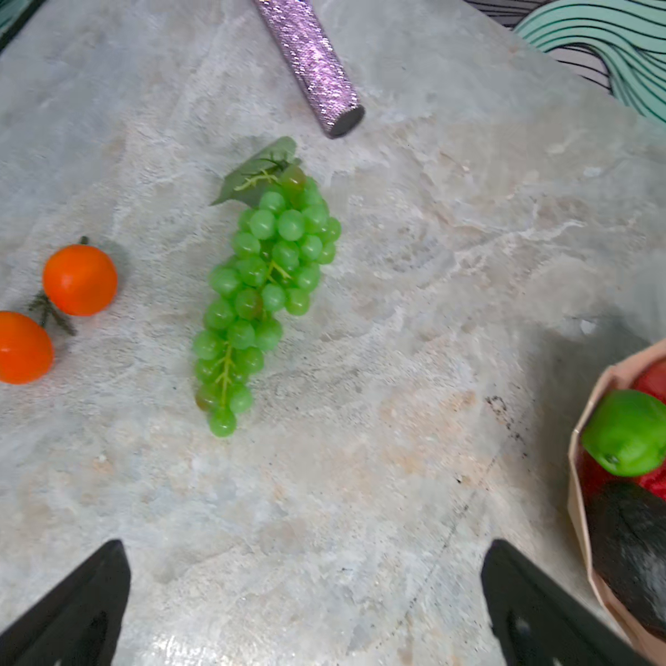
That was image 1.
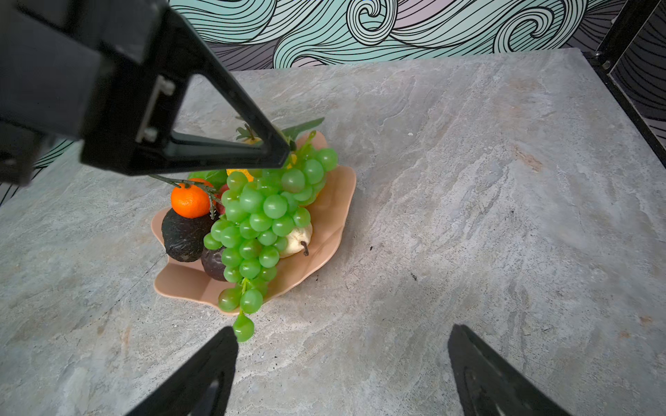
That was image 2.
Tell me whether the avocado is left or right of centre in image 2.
left
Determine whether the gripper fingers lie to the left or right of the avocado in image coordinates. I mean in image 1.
left
